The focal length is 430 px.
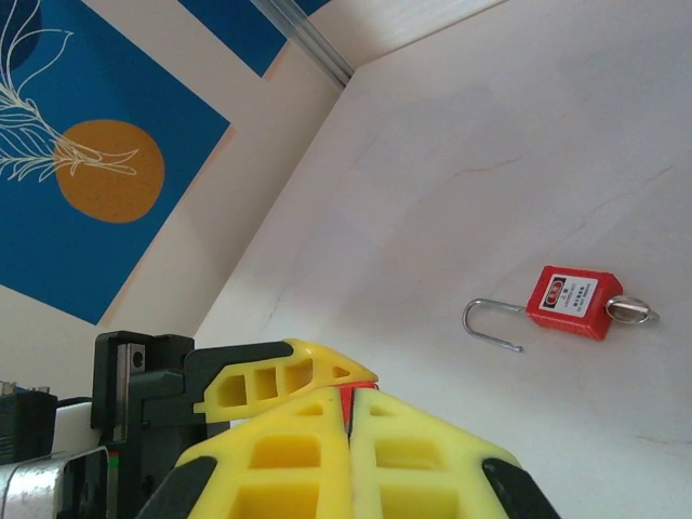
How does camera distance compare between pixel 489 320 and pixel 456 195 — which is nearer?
pixel 489 320

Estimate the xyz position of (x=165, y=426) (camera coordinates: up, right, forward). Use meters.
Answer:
(-0.059, -0.062, 0.148)

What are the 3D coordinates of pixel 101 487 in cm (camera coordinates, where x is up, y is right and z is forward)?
(-7.2, -7.7, 13.3)

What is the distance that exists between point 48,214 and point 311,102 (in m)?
0.500

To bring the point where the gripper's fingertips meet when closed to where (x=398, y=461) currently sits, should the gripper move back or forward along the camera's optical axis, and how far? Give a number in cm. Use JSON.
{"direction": "back", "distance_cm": 2.1}

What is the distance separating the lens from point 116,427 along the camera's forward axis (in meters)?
0.151

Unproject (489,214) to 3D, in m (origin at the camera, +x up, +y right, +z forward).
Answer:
(0.040, 0.131, 0.383)

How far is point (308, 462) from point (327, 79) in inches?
34.77

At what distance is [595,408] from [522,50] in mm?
407

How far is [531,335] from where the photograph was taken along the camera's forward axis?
0.965ft

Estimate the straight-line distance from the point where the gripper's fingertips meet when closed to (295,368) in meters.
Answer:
0.067

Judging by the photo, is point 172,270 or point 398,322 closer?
point 398,322

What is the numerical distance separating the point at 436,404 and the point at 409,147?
33.7cm

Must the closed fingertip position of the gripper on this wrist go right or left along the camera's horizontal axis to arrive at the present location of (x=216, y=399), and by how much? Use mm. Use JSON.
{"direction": "left", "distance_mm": 46}

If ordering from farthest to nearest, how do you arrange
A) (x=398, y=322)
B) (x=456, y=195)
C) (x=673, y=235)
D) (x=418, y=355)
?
(x=456, y=195)
(x=398, y=322)
(x=418, y=355)
(x=673, y=235)

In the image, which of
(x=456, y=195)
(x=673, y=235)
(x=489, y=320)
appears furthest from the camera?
(x=456, y=195)

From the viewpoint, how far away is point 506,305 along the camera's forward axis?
0.318 m

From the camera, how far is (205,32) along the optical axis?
723mm

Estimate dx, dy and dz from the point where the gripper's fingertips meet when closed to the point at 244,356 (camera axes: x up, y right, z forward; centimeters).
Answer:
(-0.2, -3.8, 6.2)

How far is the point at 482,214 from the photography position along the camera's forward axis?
0.389 m

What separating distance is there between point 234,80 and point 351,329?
548 millimetres

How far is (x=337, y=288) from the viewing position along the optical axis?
48.8 cm

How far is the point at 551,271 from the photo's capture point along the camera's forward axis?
28.7 cm

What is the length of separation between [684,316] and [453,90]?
396mm

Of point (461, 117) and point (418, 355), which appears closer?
point (418, 355)

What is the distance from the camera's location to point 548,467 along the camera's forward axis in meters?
0.245

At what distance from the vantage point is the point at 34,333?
62.8 cm
